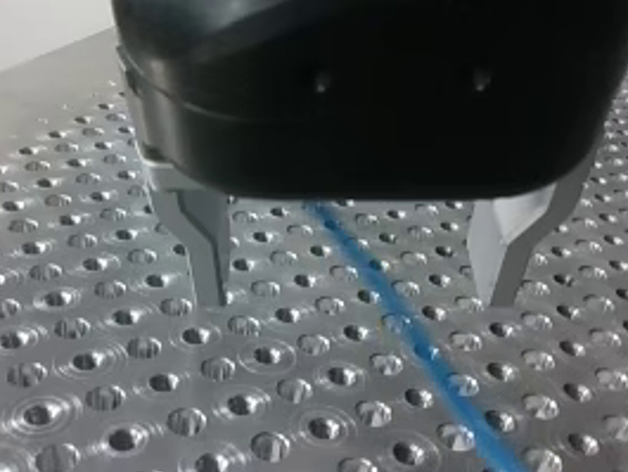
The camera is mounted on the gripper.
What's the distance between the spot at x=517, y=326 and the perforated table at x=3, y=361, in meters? ~0.142 meters
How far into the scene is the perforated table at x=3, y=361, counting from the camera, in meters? I'd estimate 0.172 meters.
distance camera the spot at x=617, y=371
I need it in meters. Maybe 0.204 meters.
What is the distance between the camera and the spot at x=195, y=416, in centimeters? It's 16.5 centimeters away.
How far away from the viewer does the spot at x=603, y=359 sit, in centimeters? About 20.7 centimeters from the camera.
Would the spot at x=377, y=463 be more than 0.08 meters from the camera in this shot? yes
